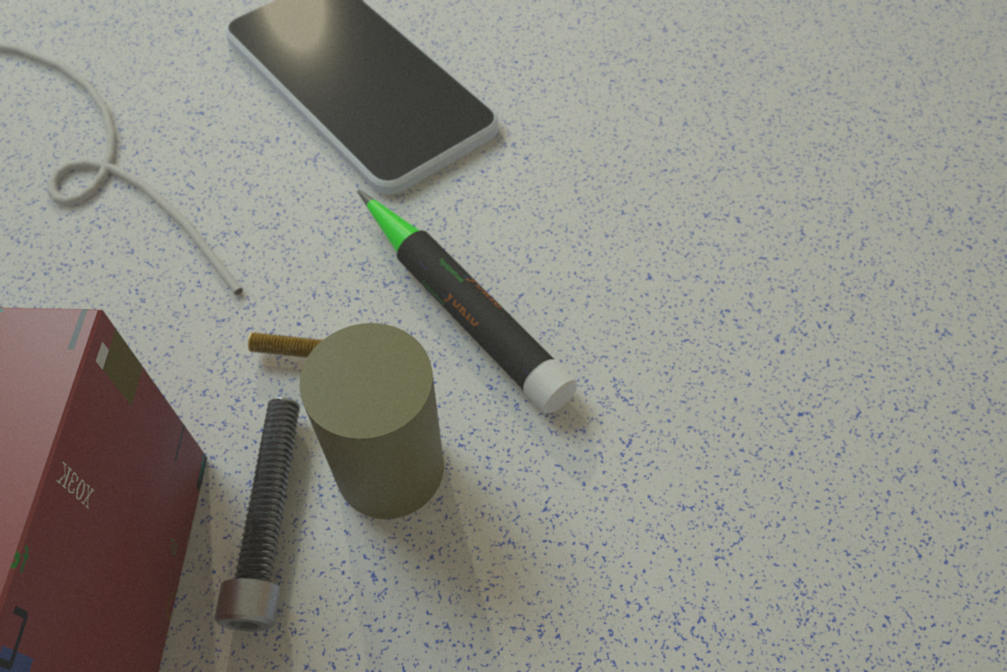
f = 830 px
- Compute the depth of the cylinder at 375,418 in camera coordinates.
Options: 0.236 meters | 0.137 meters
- 0.236 meters
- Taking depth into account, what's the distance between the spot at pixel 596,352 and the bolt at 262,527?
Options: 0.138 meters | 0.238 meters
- 0.138 meters
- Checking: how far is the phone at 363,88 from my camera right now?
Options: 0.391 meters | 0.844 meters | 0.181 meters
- 0.391 meters
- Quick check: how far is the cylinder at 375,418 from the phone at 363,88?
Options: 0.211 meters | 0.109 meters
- 0.211 meters
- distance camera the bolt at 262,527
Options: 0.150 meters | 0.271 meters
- 0.271 meters
